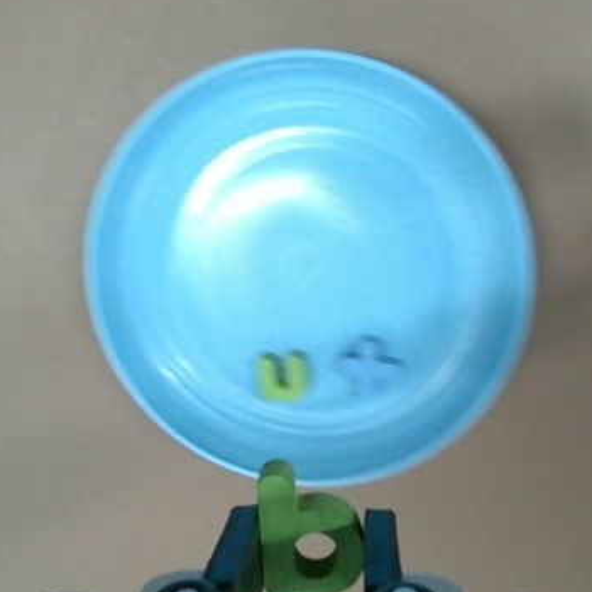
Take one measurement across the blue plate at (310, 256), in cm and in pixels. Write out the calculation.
Real size ~ 19.9 cm
Endpoints: (89, 230), (531, 301)
Apparent size = sqrt((531 - 89)**2 + (301 - 230)**2) = 448 px
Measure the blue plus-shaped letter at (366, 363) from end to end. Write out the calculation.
Real size ~ 2.3 cm
Endpoints: (354, 349), (384, 385)
Apparent size = sqrt((384 - 354)**2 + (385 - 349)**2) = 47 px
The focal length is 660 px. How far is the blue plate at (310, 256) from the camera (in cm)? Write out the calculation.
Distance = focal length * real size / apparent size = 660 * 19.9 / 448 = 29.3 cm
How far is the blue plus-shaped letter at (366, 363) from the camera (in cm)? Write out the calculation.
Distance = focal length * real size / apparent size = 660 * 2.3 / 47 = 32.3 cm
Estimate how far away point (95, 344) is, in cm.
33.6
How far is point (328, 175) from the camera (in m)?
0.302
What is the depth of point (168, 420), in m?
0.318
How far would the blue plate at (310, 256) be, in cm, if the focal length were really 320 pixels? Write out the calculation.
Distance = focal length * real size / apparent size = 320 * 19.9 / 448 = 14.2 cm
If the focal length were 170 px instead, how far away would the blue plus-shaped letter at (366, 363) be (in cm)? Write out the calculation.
Distance = focal length * real size / apparent size = 170 * 2.3 / 47 = 8.3 cm
